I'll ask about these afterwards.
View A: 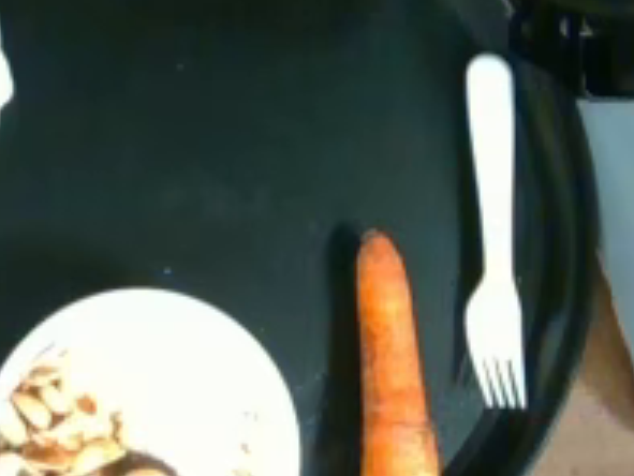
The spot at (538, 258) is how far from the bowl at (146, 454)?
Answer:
20.7cm
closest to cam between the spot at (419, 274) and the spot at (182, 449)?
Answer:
the spot at (182, 449)
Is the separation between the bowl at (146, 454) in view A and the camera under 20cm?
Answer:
no
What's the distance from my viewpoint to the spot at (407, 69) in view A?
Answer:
49.6cm
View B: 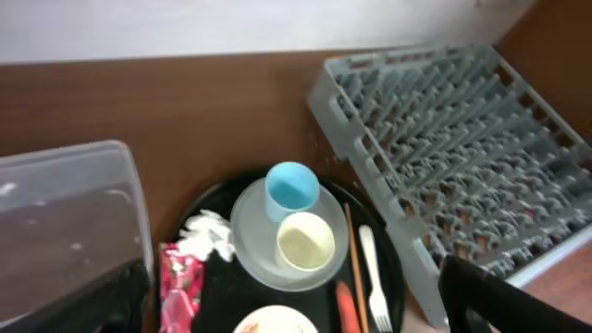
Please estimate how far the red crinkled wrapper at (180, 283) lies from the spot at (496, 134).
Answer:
74.4cm
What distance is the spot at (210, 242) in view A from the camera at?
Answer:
45.0cm
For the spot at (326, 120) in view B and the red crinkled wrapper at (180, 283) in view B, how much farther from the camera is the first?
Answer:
20.2cm
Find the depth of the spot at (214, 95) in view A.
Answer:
46.1cm
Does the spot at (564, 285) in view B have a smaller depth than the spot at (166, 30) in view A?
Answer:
no
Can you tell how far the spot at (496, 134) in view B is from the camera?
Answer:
71.3cm
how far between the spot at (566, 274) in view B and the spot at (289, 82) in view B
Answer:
66.8cm
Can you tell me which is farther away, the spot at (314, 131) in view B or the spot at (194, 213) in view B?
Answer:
the spot at (314, 131) in view B
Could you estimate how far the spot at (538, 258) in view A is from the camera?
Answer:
49.9cm
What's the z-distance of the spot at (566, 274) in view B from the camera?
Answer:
57.0cm
